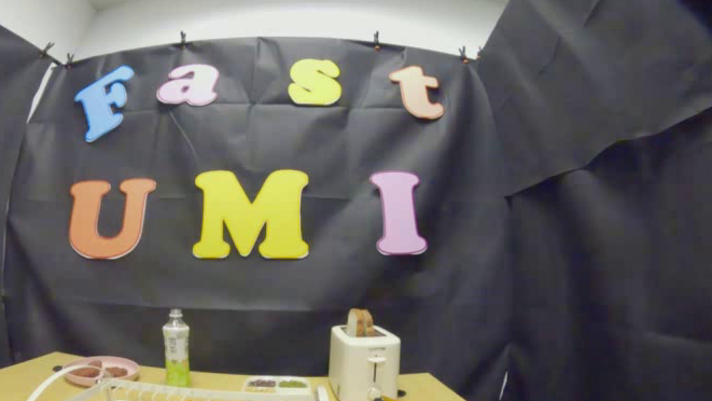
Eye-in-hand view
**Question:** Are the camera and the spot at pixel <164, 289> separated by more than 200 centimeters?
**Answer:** no

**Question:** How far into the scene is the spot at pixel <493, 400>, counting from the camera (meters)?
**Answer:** Approximately 0.988 meters.

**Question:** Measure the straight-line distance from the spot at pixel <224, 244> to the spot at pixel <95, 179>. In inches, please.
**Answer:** About 20.8 inches.

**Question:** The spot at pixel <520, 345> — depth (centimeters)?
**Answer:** The depth is 99.0 centimeters.

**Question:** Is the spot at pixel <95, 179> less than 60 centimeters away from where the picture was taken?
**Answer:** no

